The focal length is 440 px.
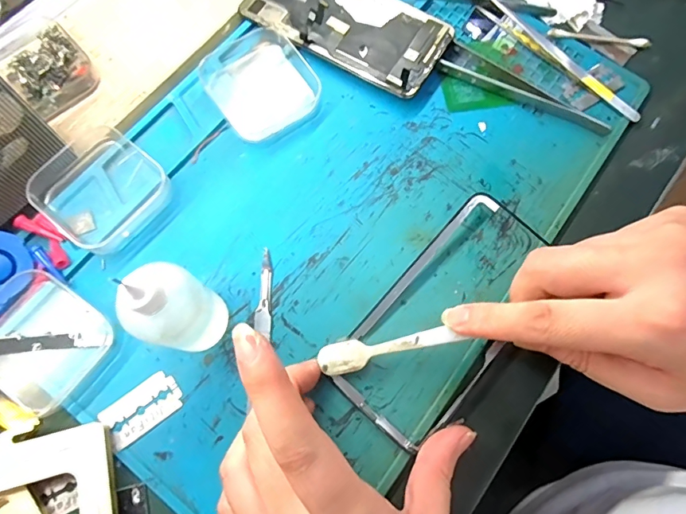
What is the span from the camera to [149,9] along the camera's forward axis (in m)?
0.319

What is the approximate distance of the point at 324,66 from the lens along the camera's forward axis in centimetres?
29.6

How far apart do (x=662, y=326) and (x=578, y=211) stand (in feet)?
0.410

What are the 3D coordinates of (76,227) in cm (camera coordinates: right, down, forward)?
(-15.4, -1.7, 25.6)

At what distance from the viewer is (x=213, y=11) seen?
320 mm

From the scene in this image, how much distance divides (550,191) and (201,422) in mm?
243

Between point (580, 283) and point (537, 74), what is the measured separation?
0.174m

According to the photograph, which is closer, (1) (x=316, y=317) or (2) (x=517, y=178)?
(1) (x=316, y=317)

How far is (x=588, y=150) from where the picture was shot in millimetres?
285

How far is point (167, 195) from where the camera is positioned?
0.868 ft

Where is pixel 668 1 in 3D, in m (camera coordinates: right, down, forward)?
(0.239, -0.187, 0.325)

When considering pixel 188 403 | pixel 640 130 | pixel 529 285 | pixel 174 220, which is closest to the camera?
pixel 529 285

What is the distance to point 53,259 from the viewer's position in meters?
0.247

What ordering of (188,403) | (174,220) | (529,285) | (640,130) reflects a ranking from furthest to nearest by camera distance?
(640,130), (174,220), (188,403), (529,285)

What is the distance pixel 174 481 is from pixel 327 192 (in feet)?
0.580

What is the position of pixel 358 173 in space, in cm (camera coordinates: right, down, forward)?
(1.0, -5.2, 27.7)

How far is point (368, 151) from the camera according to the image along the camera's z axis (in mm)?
282

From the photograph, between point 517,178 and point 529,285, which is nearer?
point 529,285

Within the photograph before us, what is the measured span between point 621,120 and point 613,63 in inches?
1.80

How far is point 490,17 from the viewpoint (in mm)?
314

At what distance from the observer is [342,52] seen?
29.2 centimetres

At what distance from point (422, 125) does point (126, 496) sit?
268 mm

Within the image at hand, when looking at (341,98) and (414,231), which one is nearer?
(414,231)
